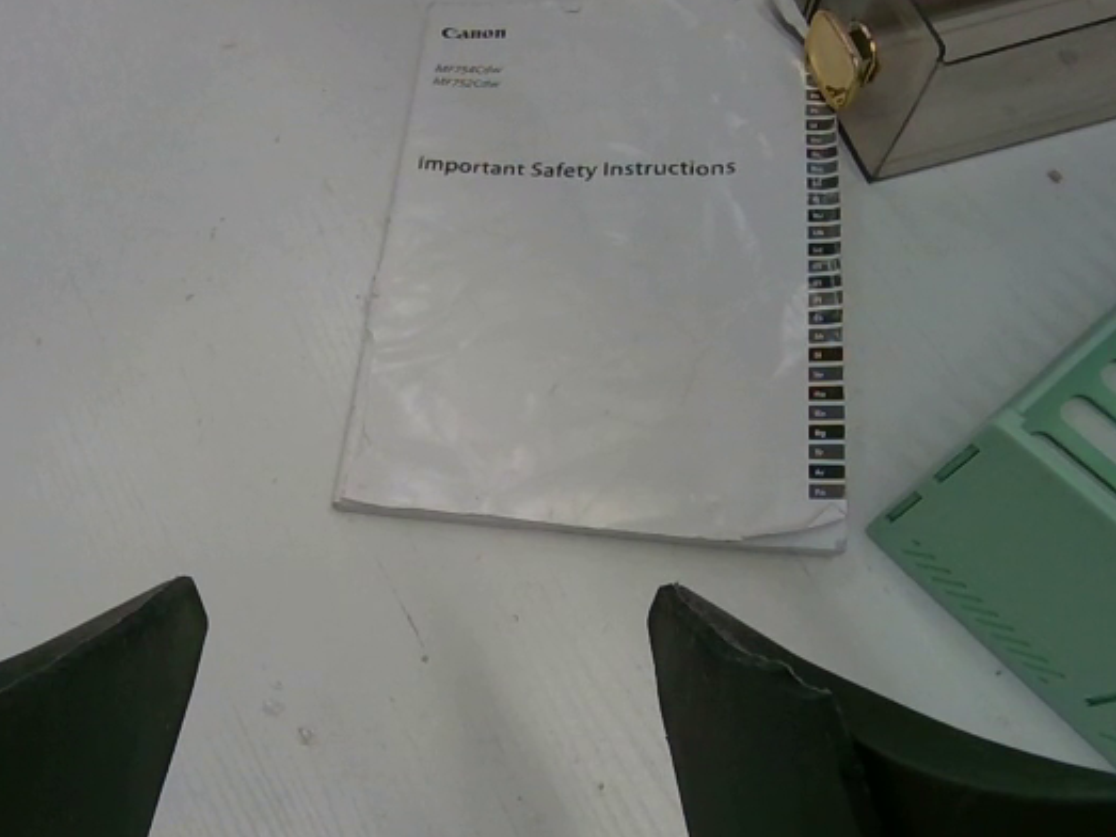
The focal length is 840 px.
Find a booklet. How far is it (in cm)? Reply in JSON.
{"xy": [598, 308], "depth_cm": 32.9}
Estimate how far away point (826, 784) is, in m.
0.081
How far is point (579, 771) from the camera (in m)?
0.275
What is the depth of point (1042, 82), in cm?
32.0
